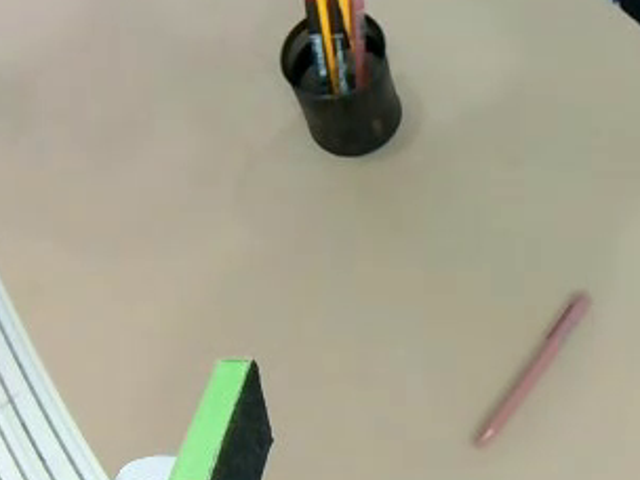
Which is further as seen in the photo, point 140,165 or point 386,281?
point 140,165

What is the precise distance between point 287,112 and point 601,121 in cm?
27.2

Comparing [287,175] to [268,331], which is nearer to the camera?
[268,331]

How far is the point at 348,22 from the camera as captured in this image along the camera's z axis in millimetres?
564

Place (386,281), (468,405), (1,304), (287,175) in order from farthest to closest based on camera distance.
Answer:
(1,304) → (287,175) → (386,281) → (468,405)

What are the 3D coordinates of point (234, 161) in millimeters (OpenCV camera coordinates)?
(-75, -67, 663)

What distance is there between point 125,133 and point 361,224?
24.7 cm

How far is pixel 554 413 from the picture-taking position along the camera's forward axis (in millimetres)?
529

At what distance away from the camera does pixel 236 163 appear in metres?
0.661

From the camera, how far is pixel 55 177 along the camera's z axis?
0.700m

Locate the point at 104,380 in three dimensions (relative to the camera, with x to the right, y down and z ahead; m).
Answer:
(-0.182, 0.118, 0.618)

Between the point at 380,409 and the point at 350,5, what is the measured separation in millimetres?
304

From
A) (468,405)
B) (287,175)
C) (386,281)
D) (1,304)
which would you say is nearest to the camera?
(468,405)

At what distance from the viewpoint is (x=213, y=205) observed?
2.139ft

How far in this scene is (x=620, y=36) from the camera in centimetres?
62.3

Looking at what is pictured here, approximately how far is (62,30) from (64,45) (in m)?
0.021

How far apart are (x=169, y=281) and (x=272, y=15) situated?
27.1 centimetres

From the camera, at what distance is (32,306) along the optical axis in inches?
25.87

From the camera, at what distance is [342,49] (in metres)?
0.580

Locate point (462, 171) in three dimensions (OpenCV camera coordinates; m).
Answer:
(0.115, -0.055, 0.613)

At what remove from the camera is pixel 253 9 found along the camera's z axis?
719 mm

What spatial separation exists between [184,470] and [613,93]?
0.580m

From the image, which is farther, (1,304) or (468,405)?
(1,304)
